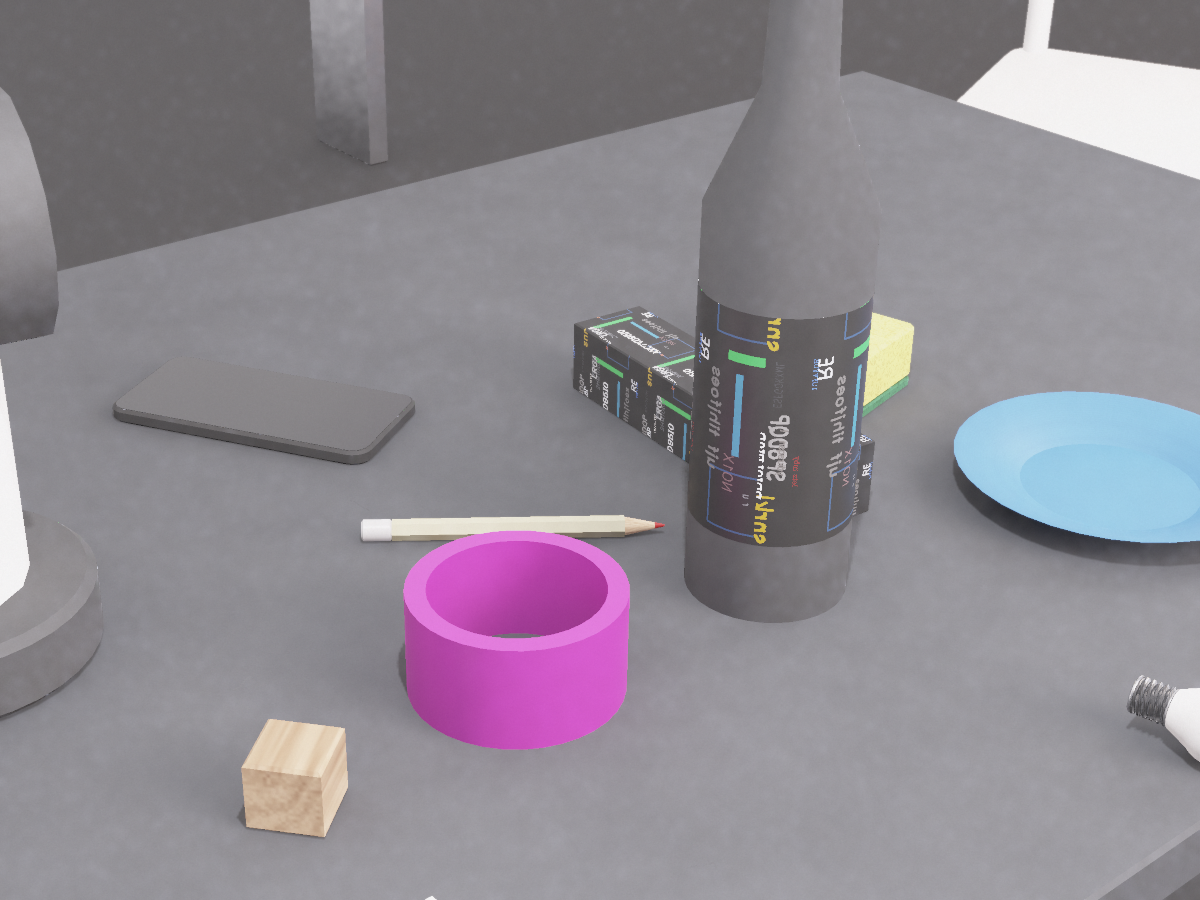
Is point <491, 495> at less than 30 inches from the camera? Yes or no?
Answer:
No.
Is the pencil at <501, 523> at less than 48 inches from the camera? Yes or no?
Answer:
Yes.
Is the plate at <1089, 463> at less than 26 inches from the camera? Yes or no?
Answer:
No.
